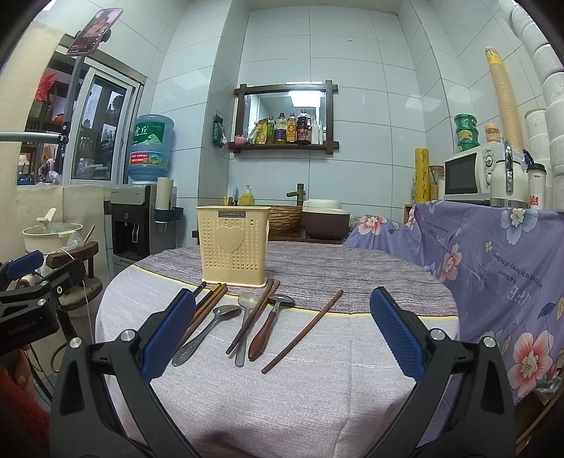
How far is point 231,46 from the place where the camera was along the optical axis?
122.2 cm

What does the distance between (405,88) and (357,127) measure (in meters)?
0.58

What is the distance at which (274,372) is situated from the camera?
0.599 ft

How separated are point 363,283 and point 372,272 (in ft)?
0.30

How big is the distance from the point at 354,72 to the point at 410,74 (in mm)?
491

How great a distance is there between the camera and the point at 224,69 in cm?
121.5

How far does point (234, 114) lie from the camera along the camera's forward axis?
147.7 cm

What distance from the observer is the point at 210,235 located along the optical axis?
40.0 centimetres

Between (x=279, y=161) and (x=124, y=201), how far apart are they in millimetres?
1037

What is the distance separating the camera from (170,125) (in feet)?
3.44

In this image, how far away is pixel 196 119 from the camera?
1.12m

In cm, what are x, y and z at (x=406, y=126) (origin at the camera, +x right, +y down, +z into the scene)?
(90.4, -74.1, 127.6)

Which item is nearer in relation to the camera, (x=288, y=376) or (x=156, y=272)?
(x=288, y=376)

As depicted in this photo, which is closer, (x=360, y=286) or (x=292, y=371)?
(x=292, y=371)

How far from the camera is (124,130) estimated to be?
3.344 feet

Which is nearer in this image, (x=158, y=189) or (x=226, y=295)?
(x=226, y=295)

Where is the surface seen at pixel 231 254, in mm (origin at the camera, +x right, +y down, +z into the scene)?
(-98, 51, 404)
